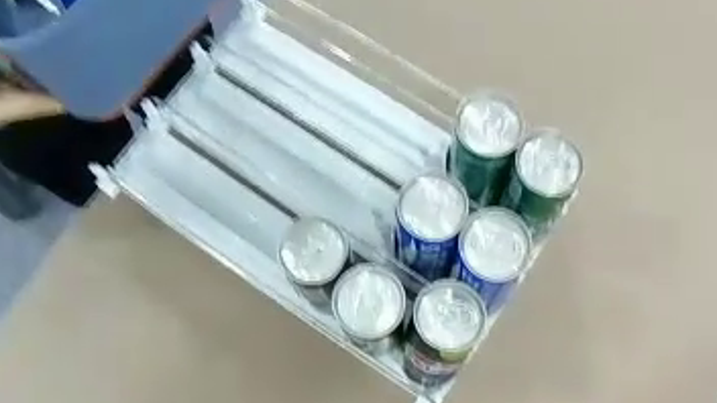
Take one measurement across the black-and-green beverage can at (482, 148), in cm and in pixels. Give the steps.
True size ≈ 4.3 cm
Endpoints: (455, 140), (512, 157)
Size in the image = √((512 - 455)² + (157 - 140)²) = 59 px
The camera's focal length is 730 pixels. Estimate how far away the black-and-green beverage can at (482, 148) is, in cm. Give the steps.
Depth = focal length · true size / size in the image = 730 · 4.3 / 59 = 53.2 cm
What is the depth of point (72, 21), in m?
0.37
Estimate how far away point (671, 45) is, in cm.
70.8
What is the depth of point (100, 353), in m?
0.64
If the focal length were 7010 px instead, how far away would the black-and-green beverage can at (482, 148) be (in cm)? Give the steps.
Depth = focal length · true size / size in the image = 7010 · 4.3 / 59 = 510.9 cm
